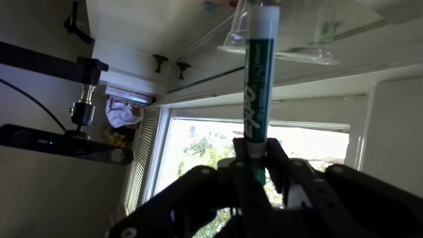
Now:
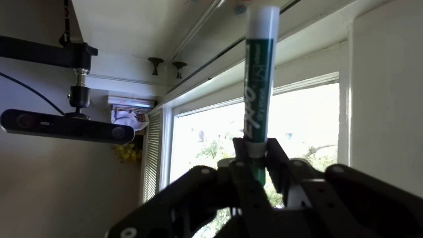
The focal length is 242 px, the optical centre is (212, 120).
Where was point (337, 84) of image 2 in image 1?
[345, 133]
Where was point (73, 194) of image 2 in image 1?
[56, 177]
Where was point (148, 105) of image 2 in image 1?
[146, 100]
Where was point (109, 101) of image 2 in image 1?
[106, 92]
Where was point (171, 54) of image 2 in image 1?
[177, 54]
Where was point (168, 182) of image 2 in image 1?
[155, 182]
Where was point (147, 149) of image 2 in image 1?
[137, 144]
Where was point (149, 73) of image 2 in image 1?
[151, 70]
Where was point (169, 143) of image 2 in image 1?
[162, 143]
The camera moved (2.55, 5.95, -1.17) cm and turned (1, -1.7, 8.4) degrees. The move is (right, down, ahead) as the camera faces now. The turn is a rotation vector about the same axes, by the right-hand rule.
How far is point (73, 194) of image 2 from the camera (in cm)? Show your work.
Same point in image 1: (56, 177)
Lens distortion: small
Corrected for the turn = (56, 177) rotated by (-1, 1.7, -8.4) degrees = (75, 202)
Disparity in y = 202 - 194 = 8 px, too small to triangulate
Depth ≈ 195.5 cm
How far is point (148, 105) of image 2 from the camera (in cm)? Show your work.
Same point in image 1: (146, 100)
Lens distortion: small
Corrected for the turn = (146, 100) rotated by (-1, 1.7, -8.4) degrees = (152, 114)
Disparity in y = 114 - 105 = 9 px, too small to triangulate
Depth ≈ 155.5 cm
